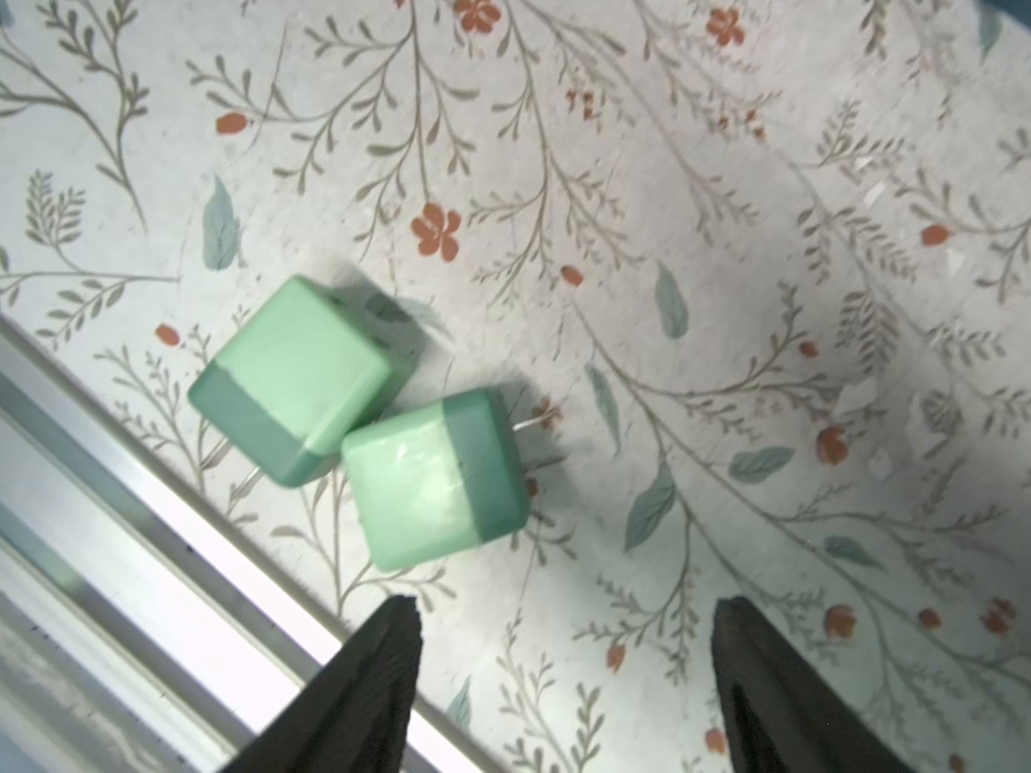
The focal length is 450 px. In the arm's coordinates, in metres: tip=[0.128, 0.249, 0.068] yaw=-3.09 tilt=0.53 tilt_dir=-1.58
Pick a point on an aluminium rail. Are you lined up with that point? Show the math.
Aluminium rail: pixel (121, 519)
Going straight down, the gripper lands at: (571, 534)
Offset right in the image ≈ -0.150 m
Offset up in the image ≈ 0.006 m
Image right, in the arm's axes = (cos(yaw), sin(yaw)) = (cos(-3.09), sin(-3.09)) = (-0.999, -0.052)
Image up, in the arm's axes = (-sin(yaw), cos(yaw)) = (0.052, -0.999)
Move = offset right × image right + offset up × image up = -0.150 × (-0.999, -0.052) + 0.006 × (0.052, -0.999) = (0.150, 0.002) m
Target = tip + move = (0.128, 0.249) + (0.150, 0.002) = (0.278, 0.251) m
Length of the move = √(0.150² + 0.002²) = 0.150 m
Lined up (within 0.02 m)? 0.150 ≥ 0.02, so no
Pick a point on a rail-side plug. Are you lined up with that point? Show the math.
Rail-side plug: pixel (295, 380)
Going straight down, the gripper lands at: (571, 534)
Offset right in the image ≈ -0.079 m
Offset up in the image ≈ 0.048 m
Image right, in the arm's axes = (cos(yaw), sin(yaw)) = (cos(-3.09), sin(-3.09)) = (-0.999, -0.052)
Image up, in the arm's axes = (-sin(yaw), cos(yaw)) = (0.052, -0.999)
Move = offset right × image right + offset up × image up = -0.079 × (-0.999, -0.052) + 0.048 × (0.052, -0.999) = (0.081, -0.044) m
Target = tip + move = (0.128, 0.249) + (0.081, -0.044) = (0.209, 0.205) m
Length of the move = √(0.081² + (-0.044)²) = 0.092 m
Lined up (within 0.02 m)? 0.092 ≥ 0.02, so no
